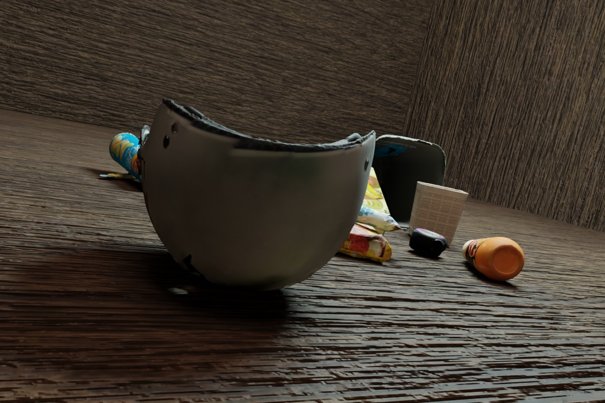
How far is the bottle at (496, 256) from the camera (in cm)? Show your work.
Edge pixels: (463, 258), (524, 258)
True size ~ 9.8 cm
Size in pixels = 524 - 463 = 61 px
Focal length ~ 510 px
Distance = focal length * true size / size in pixels = 510 * 9.8 / 61 = 81.9 cm
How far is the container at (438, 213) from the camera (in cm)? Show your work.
Edge pixels: (466, 192), (448, 246)
True size ~ 11.4 cm
Size in pixels = sqrt((466 - 448)**2 + (246 - 192)**2) = 57 px
Distance = focal length * true size / size in pixels = 510 * 11.4 / 57 = 102.0 cm
